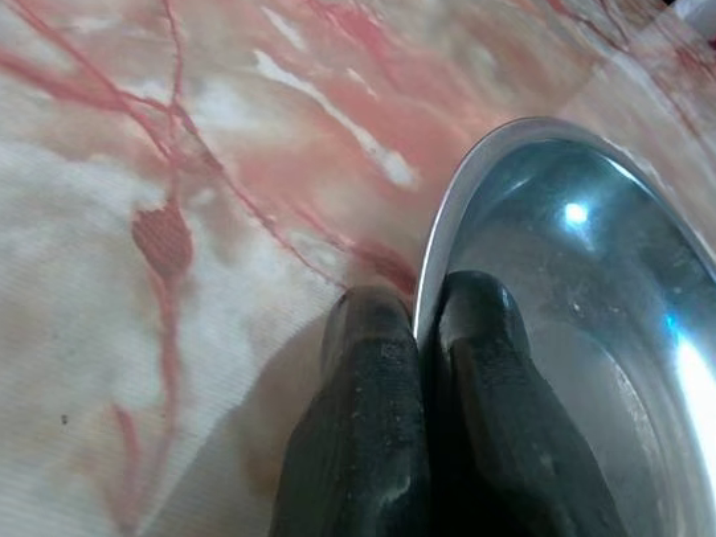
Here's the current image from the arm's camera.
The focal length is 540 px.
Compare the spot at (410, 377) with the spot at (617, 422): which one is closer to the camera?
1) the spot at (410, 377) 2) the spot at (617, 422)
1
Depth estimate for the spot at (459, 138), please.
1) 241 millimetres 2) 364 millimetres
1
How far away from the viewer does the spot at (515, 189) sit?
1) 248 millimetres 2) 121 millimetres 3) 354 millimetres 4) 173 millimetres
4
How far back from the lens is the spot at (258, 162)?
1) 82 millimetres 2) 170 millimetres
2
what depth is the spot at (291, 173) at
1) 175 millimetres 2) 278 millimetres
1
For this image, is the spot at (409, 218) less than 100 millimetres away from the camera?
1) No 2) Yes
1
